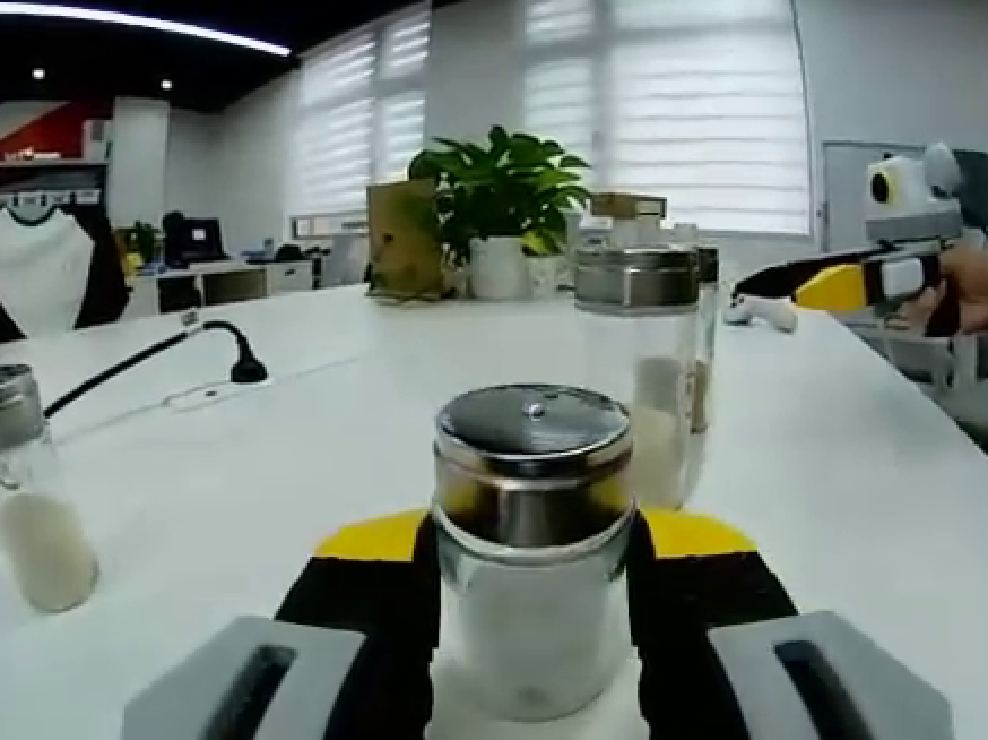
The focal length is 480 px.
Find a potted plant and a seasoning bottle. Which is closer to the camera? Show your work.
Potted plant: pixel (509, 186), depth: about 88.2 cm
Seasoning bottle: pixel (636, 293), depth: about 17.6 cm
Depths: 17.6 < 88.2
Answer: seasoning bottle
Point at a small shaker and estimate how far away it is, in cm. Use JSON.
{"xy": [530, 503], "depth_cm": 8.6}
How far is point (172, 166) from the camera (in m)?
3.778
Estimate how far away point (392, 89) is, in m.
3.104
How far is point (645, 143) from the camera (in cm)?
236.1
